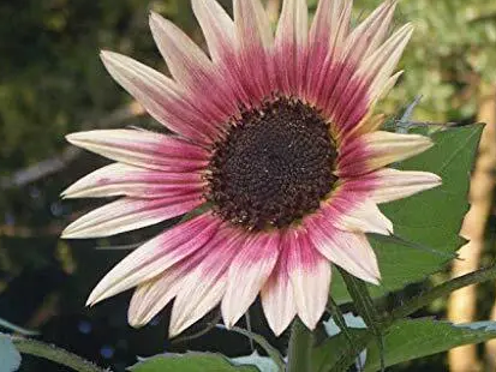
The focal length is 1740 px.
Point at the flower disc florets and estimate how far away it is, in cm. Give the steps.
Location: (273, 166)
Edge pixels: (222, 217), (321, 117)
Span in pixels = √((321 - 222)² + (217 - 117)²) = 141 px
Physical span ≈ 5.1 cm
Distance = focal length · physical span / span in pixels = 1740 · 5.1 / 141 = 62.9 cm
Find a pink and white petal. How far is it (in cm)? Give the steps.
Location: (143, 149)
Edge pixels: (66, 136), (208, 160)
Span in pixels = √((208 - 66)² + (160 - 136)²) = 144 px
Physical span ≈ 5.2 cm
Distance = focal length · physical span / span in pixels = 1740 · 5.2 / 144 = 62.8 cm
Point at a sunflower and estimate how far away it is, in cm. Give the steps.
Location: (254, 160)
Edge pixels: (135, 325), (387, 1)
Span in pixels = √((387 - 135)² + (325 - 1)²) = 410 px
Physical span ≈ 14.4 cm
Distance = focal length · physical span / span in pixels = 1740 · 14.4 / 410 = 61.1 cm
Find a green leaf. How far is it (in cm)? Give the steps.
Location: (424, 215)
Edge pixels: (381, 294), (477, 124)
Span in pixels = √((477 - 381)² + (294 - 124)²) = 195 px
Physical span ≈ 7.0 cm
Distance = focal length · physical span / span in pixels = 1740 · 7.0 / 195 = 62.5 cm
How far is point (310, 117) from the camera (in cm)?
62.5
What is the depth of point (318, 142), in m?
0.620
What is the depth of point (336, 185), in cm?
59.8
